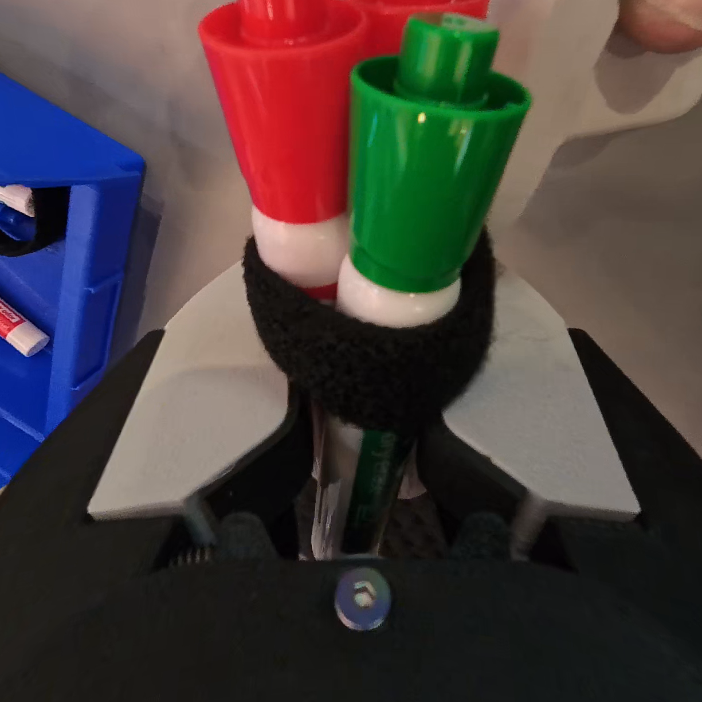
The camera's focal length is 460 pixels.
Is the surface at [200, 106] in front of the blue bin at [73, 322], as seen from the camera? Return JSON.
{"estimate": true}
Distance of the blue bin at [73, 322] relative to the green cap at [430, 168] in inches? Return JSON.
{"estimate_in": 10.1}
For this image, determine the depth of the black strap at [370, 358]. Report lengths in inches. Return JSON.
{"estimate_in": 2.5}
The surface at [45, 239] and the surface at [470, 352]: which of them is farther from the lens? Return JSON.
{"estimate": "surface at [45, 239]"}
Relative to the camera, is the surface at [273, 375] nearer than the surface at [237, 71]? Return JSON.
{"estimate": false}
Estimate depth: the green cap at [430, 168]. Report lengths in inches. Return JSON.
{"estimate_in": 1.7}
Where along the depth axis is the surface at [548, 9], counting from the camera in inches? Return JSON.
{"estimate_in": 2.3}
